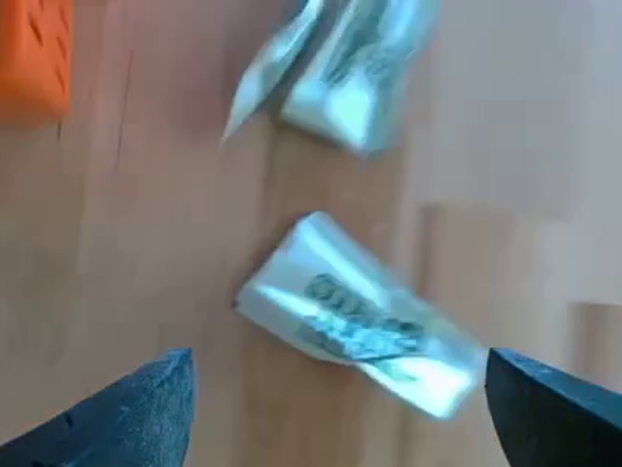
In image space, the end effector points at the orange tray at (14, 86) after moving up.
Laterally, the orange tray lies away from the gripper tips by 63 millimetres left.
The image puts the orange tray at a depth of 92 millimetres.
